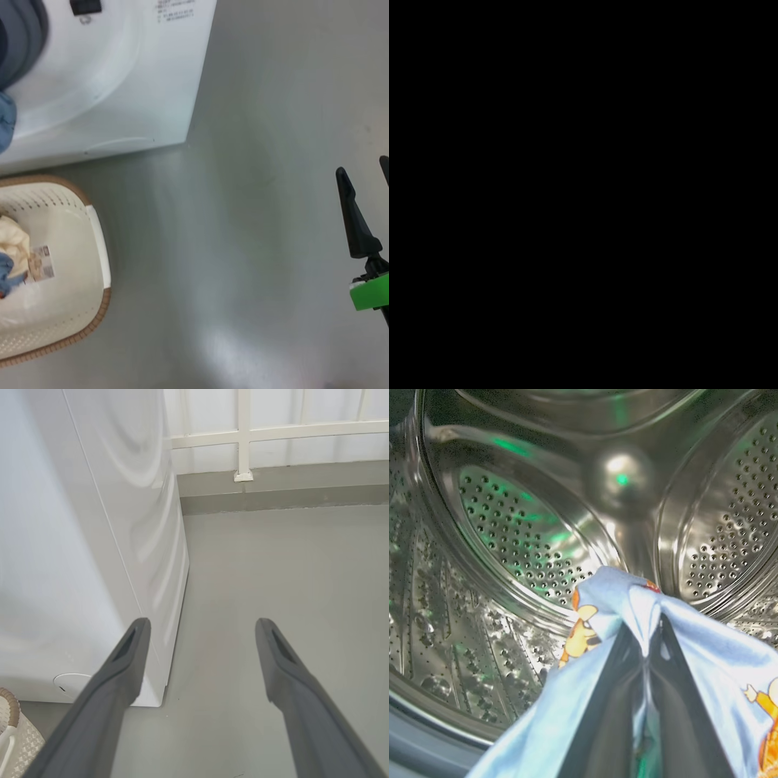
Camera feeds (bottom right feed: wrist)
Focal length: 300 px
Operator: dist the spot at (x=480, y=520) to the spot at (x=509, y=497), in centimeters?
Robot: About 5.4 centimeters.
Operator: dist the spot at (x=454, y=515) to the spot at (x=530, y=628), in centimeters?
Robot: About 18.4 centimeters.
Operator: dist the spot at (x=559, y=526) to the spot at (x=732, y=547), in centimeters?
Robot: About 25.5 centimeters.
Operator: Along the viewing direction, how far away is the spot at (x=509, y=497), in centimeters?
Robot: The depth is 44.3 centimeters.
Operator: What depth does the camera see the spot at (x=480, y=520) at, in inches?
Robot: Approximately 18.1 inches.
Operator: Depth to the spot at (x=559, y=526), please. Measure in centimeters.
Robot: Approximately 45.1 centimeters.
